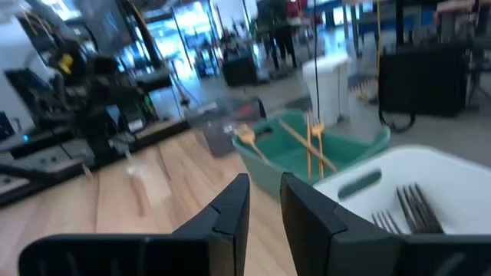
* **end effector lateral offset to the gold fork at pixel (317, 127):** 11.4 cm right
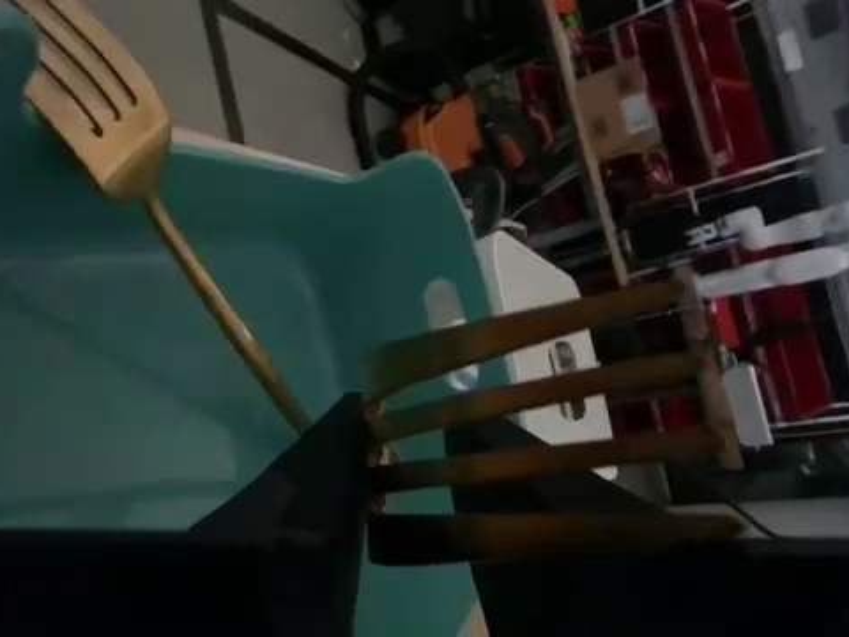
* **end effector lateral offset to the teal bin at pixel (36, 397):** 9.4 cm left
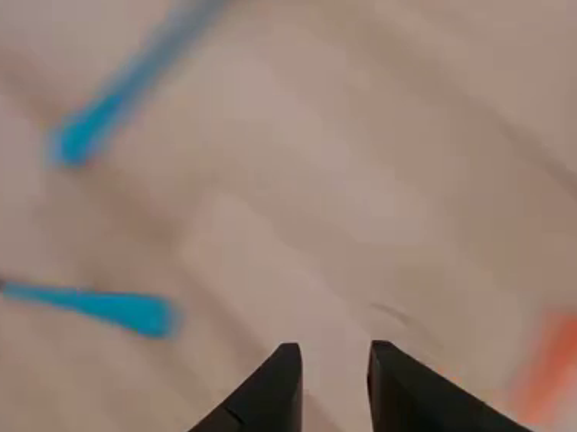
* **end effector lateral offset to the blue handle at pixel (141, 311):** 8.5 cm left
